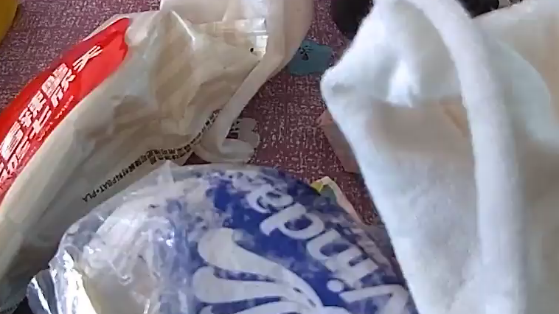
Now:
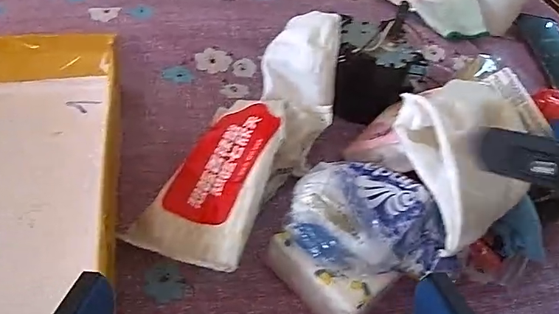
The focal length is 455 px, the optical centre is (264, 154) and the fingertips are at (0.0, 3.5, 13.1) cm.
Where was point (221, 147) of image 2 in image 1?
[30, 109]
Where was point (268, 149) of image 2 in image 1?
[73, 118]
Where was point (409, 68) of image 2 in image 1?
out of view
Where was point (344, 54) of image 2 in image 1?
out of view
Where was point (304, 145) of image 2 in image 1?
[204, 102]
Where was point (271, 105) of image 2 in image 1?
[137, 23]
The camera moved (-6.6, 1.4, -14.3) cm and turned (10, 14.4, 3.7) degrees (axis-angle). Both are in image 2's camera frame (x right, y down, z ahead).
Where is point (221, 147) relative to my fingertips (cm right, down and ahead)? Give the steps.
Same point in image 1: (30, 109)
Lens distortion: significant, but it mostly cancels in the depth
Without the rotation = (30, 109) rotated by (-10, -14.4, -3.7) degrees = (-141, 210)
Parallax in x = -141 − 221 = -362 px
Pixels from centre = -141 − 264 = -405 px
Depth = (focal length × move right − pixels from centre × move ahead) / parallax = (455 × (-6.6) − (-405) × (-14.3)) / (-362) = (-3003 − 5791.5) / (-362) = -8794.5 / (-362) = 24.3 cm
Right of the camera = (x − centre x) × depth / focal length = (221 − 264) × 24.3 / 455 = -2.3 cm
Down from the camera = (y − centre y) × depth / focal length = (147 − 154) × 24.3 / 455 = -0.4 cm
From the fingertips = (right, down, depth) − fingertips = (-2.3, -0.4, 24.3) − (0.0, 3.5, 13.1) = (-2.3, -3.9, 11.2) cm
Between the fingers? no
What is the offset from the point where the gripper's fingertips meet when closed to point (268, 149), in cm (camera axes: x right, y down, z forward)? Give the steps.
Same point in image 1: (73, 118)
Lens distortion: significant, but it mostly cancels in the depth
Without the rotation = (73, 118) rotated by (-10, -14.4, -3.7) degrees = (-82, 217)
Parallax in x = -82 − 268 = -350 px
Pixels from centre = -82 − 264 = -346 px
Depth = (focal length × move right − pixels from centre × move ahead) / parallax = (455 × (-6.6) − (-346) × (-14.3)) / (-350) = (-3003 − 4947.8) / (-350) = -7950.8 / (-350) = 22.7 cm
Right of the camera = (x − centre x) × depth / focal length = (268 − 264) × 22.7 / 455 = 0.2 cm
Down from the camera = (y − centre y) × depth / focal length = (149 − 154) × 22.7 / 455 = -0.2 cm
From the fingertips = (right, down, depth) − fingertips = (0.2, -0.2, 22.7) − (0.0, 3.5, 13.1) = (0.2, -3.7, 9.6) cm
Between the fingers? no
